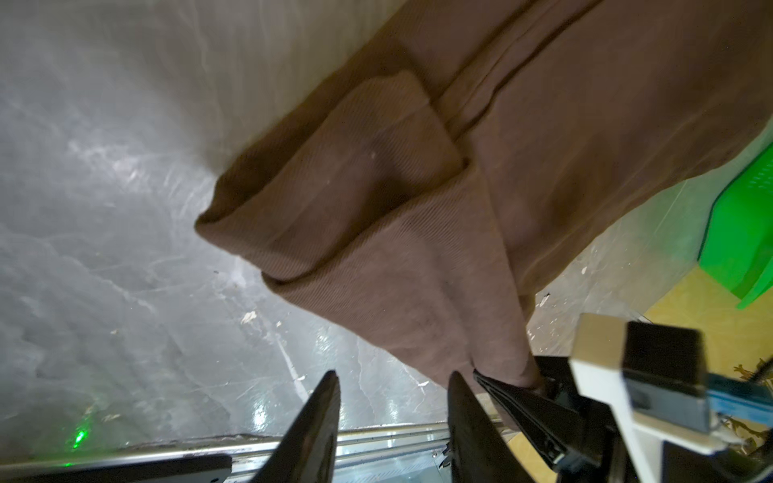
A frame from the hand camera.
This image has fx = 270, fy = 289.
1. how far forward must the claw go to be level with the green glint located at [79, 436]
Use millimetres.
27 mm
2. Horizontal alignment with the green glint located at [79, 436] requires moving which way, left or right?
left
